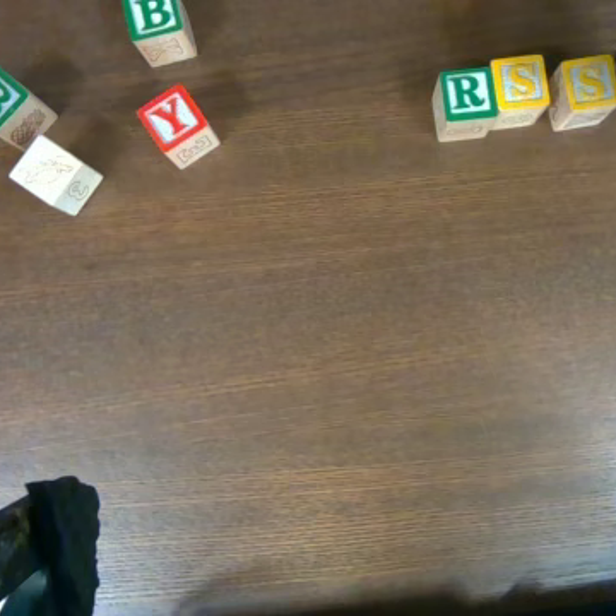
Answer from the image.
If you listed the objects in the order a Hebrew reader scans a line, which comes last, the red-edged cube at (171,117) or the yellow-faced wooden cube at (586,77)?
(A) the red-edged cube
(B) the yellow-faced wooden cube
(A) the red-edged cube
Dragging a cursor across the photo from the left edge to the right edge, which would it pass first, the yellow-faced wooden cube at (586,77) or the red-edged cube at (171,117)?
(A) the yellow-faced wooden cube
(B) the red-edged cube
(B) the red-edged cube
